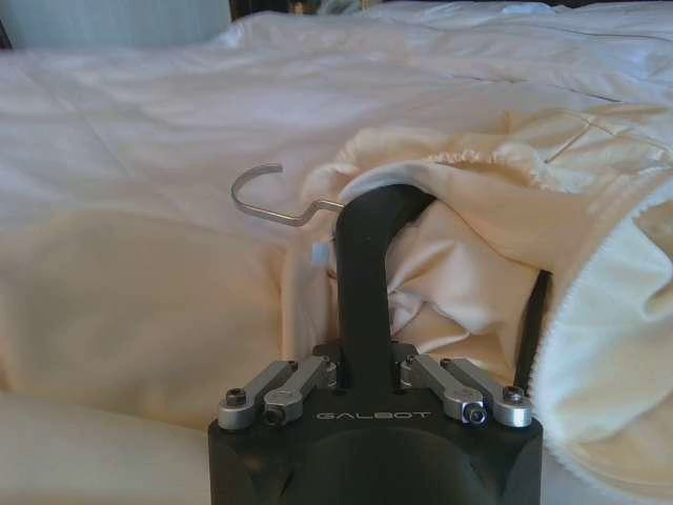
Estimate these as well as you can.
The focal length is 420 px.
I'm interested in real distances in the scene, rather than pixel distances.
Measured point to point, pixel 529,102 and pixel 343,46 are 598 millimeters apart.
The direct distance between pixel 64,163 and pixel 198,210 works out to 188 millimeters.
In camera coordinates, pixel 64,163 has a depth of 413 millimeters.
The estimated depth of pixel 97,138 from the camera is 470 millimeters.
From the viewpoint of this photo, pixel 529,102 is 557 millimeters away.
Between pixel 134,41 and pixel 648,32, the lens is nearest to pixel 648,32.
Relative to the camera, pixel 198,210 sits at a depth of 336 millimeters.
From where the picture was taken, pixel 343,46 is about 1009 millimeters away.
